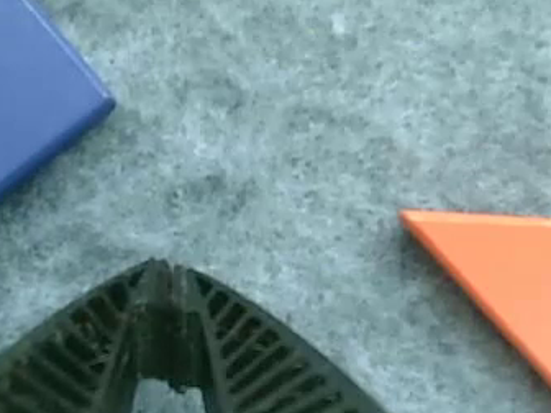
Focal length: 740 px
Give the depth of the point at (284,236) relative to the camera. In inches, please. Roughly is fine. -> 5 in
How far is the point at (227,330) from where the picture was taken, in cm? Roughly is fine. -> 11 cm
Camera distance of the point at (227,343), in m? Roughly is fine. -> 0.11 m
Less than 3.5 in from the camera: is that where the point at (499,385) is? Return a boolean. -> false
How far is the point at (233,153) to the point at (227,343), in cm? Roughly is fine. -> 4 cm
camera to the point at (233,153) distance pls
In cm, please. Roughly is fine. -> 13 cm
